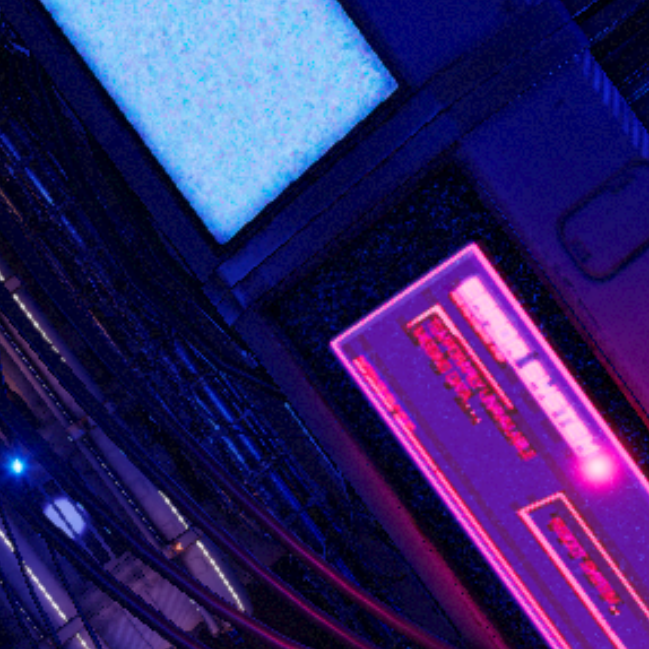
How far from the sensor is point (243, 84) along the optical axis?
171 inches

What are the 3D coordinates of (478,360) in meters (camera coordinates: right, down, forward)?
(0.82, 0.24, 4.33)

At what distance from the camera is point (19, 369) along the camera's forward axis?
878 inches

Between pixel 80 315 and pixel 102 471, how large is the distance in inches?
738

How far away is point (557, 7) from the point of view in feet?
14.4

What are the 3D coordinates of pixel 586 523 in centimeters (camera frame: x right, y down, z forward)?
(145, 116, 437)

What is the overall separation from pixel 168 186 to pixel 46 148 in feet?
43.0

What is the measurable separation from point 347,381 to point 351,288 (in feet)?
1.88

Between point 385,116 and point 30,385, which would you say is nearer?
point 385,116

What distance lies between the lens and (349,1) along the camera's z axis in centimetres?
405

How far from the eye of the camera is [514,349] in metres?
4.26

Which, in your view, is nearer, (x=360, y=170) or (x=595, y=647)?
(x=360, y=170)

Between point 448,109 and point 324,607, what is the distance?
31.0 meters

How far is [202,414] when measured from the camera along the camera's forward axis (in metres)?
15.9

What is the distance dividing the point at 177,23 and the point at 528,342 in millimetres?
2670

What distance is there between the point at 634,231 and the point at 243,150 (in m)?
2.14

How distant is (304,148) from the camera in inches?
170

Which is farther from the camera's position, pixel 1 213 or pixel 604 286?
pixel 1 213

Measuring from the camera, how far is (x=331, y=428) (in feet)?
15.3

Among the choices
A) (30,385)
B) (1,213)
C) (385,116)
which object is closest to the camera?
(385,116)

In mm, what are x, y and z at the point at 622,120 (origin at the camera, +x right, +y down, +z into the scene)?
(1493, -1014, 4385)

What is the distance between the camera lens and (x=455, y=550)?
4635 mm

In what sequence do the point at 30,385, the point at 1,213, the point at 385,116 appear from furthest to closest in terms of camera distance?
the point at 30,385, the point at 1,213, the point at 385,116
